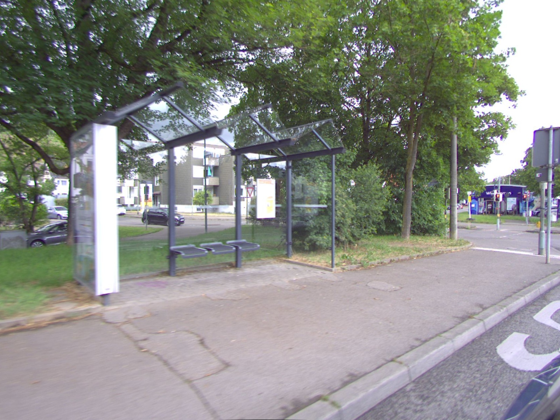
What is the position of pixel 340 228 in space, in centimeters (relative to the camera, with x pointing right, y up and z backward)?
(164, -47, -952)

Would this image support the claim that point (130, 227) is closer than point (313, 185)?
No

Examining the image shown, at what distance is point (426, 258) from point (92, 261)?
7.87m

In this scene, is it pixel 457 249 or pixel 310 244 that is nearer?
pixel 310 244

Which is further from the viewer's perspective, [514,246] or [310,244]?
[514,246]

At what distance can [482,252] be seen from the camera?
10.7 metres

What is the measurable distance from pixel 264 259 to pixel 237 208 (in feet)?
5.02

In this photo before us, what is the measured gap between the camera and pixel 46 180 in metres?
23.1

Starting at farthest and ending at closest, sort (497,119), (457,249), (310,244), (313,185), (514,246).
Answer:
(497,119)
(514,246)
(457,249)
(310,244)
(313,185)

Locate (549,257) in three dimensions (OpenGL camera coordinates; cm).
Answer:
(800, -134, -1073)

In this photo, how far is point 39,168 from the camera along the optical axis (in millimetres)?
20927

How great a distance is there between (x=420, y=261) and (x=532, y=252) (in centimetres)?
569

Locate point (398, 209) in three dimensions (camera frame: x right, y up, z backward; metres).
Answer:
(4.94, 0.00, -14.79)

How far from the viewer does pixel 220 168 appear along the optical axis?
49.9 m

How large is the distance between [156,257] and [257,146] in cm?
341

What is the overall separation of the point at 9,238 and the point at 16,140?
4.17m

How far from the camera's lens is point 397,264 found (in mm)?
8120

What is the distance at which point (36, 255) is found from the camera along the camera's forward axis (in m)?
7.84

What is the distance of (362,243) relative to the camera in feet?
35.6

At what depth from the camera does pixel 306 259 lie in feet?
25.9

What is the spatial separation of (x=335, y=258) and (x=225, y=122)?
362 centimetres

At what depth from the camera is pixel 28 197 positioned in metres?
60.9

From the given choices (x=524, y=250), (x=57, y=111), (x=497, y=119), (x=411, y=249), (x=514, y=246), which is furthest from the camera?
(x=497, y=119)
